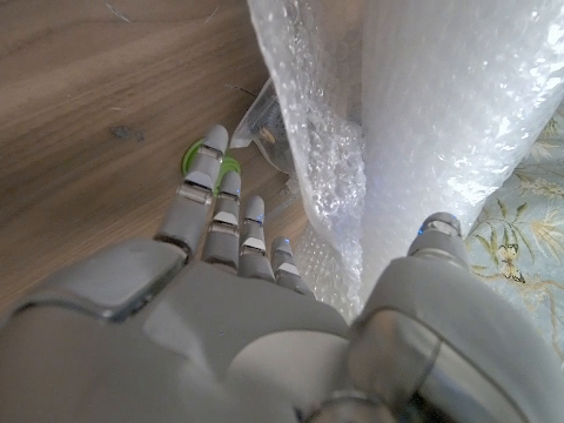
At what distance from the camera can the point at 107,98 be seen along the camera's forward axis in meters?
0.18

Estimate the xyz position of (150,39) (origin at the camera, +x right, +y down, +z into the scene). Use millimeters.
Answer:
(-89, -107, 181)

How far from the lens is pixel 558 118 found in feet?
2.62

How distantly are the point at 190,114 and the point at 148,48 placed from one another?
5.4cm

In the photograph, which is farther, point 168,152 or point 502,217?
point 502,217

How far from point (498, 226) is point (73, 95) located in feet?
2.57

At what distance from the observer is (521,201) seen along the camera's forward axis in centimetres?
63.8

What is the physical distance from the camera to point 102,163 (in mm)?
202

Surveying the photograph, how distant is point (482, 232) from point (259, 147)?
596 millimetres

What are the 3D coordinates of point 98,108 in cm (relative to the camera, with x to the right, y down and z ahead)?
(-12.5, -6.4, 18.1)

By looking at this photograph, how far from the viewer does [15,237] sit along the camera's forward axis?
0.620 ft

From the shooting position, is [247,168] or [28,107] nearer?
[28,107]

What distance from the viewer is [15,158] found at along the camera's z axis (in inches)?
6.53

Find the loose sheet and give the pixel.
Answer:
[314, 153]

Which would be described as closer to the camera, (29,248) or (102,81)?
(102,81)

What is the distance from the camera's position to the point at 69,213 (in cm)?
20.5

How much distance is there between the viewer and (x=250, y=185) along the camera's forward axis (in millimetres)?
336

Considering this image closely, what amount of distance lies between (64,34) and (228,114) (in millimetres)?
125
